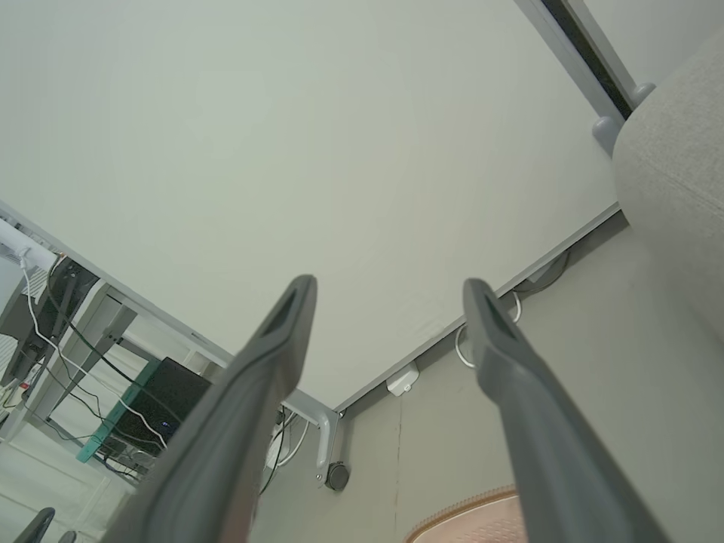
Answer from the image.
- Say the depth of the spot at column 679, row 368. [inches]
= 19.5
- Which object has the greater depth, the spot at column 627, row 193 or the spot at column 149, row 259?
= spot at column 149, row 259
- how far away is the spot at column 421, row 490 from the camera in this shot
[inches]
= 29.0
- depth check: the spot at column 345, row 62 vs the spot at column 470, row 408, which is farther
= spot at column 470, row 408
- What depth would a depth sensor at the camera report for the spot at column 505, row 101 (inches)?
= 24.5
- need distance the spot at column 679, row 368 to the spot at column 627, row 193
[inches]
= 12.1
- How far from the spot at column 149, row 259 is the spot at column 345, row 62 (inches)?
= 23.8
